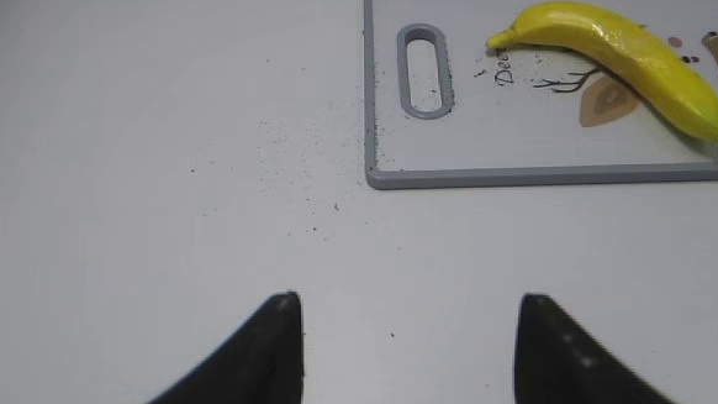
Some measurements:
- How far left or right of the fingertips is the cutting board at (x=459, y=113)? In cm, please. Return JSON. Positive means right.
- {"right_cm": 4.1}
